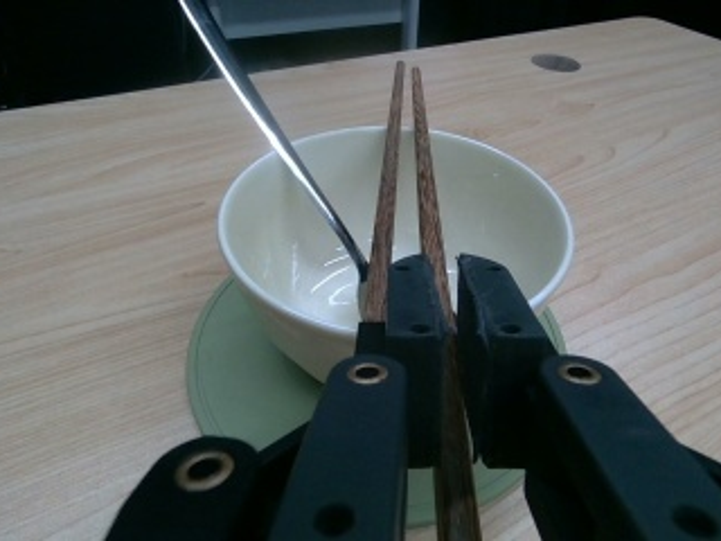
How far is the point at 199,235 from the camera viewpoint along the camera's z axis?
0.882 feet

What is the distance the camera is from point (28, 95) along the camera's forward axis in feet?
4.702

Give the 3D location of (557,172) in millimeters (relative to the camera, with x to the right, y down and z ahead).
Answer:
(134, -66, 322)

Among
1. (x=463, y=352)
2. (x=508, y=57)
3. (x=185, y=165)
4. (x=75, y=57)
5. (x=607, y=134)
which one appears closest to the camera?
(x=463, y=352)

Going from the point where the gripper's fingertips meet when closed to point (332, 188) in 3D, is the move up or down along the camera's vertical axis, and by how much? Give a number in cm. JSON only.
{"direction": "up", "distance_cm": 4.4}

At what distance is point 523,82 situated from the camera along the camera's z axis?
0.439 metres

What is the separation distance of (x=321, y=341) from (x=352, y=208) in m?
0.099

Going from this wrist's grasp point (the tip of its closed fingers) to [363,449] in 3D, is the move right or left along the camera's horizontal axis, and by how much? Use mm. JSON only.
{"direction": "left", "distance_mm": 17}

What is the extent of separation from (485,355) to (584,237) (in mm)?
224

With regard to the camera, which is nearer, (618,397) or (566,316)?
(618,397)

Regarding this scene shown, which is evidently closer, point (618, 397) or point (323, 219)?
point (618, 397)

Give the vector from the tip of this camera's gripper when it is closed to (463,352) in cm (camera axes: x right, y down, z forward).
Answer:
(0.2, 0.8, -2.0)

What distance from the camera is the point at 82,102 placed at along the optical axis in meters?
0.386

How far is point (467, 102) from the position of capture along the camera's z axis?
0.403 meters

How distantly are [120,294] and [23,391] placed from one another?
56mm

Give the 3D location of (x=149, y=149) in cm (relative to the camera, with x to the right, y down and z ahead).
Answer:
(-14.0, -8.0, 33.6)

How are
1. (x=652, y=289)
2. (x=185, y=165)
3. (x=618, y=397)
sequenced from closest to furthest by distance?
(x=618, y=397) → (x=652, y=289) → (x=185, y=165)

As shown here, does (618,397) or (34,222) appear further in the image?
(34,222)

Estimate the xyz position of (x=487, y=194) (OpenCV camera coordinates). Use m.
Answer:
(0.054, -0.032, 0.205)

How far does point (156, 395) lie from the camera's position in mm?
196

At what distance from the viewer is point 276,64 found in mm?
1859

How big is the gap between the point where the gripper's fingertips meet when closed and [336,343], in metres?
0.034

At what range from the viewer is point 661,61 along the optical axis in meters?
0.491

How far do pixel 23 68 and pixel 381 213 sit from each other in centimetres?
163.9

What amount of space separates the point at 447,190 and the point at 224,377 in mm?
122

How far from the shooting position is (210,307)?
0.225 m

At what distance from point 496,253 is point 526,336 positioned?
0.447 ft
